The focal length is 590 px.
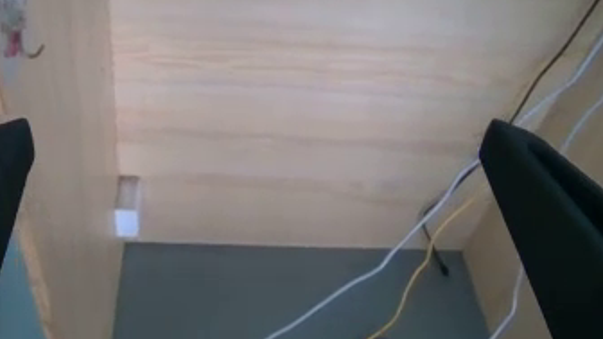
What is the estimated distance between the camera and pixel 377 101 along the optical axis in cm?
99.8

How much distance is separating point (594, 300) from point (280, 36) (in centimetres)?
80.9

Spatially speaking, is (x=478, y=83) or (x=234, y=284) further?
(x=234, y=284)

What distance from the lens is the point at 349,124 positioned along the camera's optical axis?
1.02 meters

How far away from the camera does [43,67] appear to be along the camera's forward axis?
43.5 centimetres

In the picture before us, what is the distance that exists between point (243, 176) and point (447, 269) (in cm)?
48.2

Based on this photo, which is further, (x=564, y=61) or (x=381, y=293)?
(x=381, y=293)

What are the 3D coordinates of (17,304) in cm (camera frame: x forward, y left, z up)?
(105.4, 52.0, -25.1)

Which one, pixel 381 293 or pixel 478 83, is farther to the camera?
pixel 381 293

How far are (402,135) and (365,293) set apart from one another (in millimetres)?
335

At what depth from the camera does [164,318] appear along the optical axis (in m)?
1.08

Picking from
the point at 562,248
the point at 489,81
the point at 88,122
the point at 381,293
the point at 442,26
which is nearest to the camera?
the point at 562,248

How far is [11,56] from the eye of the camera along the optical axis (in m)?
0.35

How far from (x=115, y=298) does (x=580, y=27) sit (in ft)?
2.79

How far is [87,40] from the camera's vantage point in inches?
24.83

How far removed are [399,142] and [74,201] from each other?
62.5 centimetres

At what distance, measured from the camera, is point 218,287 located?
114.4 cm

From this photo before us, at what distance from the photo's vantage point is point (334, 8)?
0.86m

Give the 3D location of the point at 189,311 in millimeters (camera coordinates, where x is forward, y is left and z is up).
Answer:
(1101, 207, -267)

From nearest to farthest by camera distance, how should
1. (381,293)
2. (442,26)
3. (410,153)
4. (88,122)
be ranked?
(88,122) < (442,26) < (410,153) < (381,293)

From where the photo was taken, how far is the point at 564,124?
3.361 ft

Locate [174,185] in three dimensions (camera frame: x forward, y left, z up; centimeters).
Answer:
(106.4, 22.6, -3.4)

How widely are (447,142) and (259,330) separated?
1.553 ft
